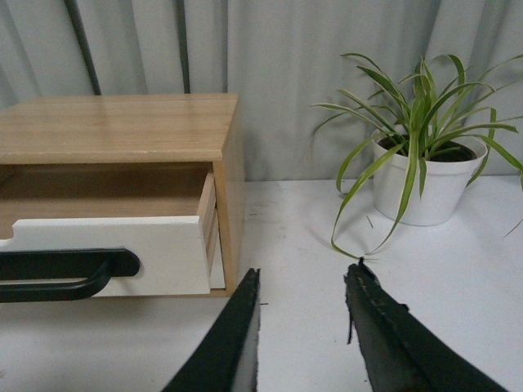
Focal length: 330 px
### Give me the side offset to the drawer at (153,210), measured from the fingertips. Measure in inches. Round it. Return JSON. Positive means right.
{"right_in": -5}

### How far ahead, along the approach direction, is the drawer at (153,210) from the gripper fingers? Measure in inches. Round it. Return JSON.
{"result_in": 10}

